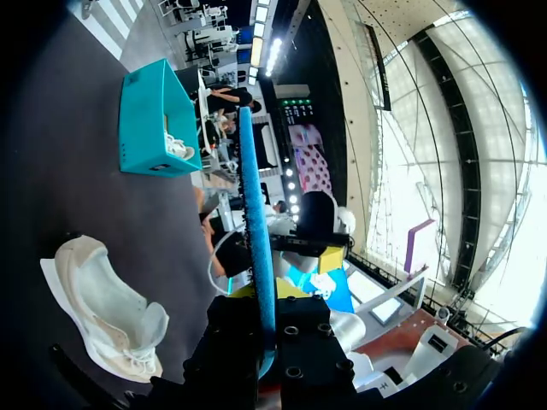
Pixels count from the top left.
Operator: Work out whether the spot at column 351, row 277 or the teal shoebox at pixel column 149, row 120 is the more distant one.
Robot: spot at column 351, row 277
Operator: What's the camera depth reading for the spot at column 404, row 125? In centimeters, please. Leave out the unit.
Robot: 388.6
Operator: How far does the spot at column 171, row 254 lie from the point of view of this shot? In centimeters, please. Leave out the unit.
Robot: 52.9
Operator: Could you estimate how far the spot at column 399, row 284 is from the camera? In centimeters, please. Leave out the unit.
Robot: 185.1
